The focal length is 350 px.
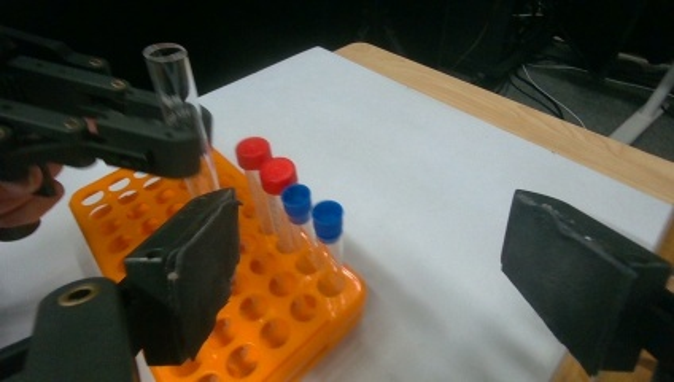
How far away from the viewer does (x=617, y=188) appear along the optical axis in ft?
1.06

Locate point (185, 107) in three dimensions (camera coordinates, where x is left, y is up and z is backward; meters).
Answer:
(0.063, 0.036, -0.145)

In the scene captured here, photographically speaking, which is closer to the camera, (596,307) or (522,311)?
(596,307)

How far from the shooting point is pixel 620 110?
1.44 metres

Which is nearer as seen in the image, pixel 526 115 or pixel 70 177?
pixel 70 177

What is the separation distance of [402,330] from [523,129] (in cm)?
31.3

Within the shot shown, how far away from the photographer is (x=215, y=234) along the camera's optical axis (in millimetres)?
77

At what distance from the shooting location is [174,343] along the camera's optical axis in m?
0.07

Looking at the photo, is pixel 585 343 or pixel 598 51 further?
pixel 598 51

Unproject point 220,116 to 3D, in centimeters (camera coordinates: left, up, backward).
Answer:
(15.2, 9.8, -45.3)

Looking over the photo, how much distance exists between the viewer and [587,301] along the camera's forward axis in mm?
68

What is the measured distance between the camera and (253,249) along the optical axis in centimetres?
24.3

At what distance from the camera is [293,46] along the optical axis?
1.33 metres

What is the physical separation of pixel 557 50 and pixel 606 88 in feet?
1.26

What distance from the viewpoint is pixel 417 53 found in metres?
1.51

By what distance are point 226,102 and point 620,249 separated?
0.48 meters

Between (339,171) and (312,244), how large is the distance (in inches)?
6.78

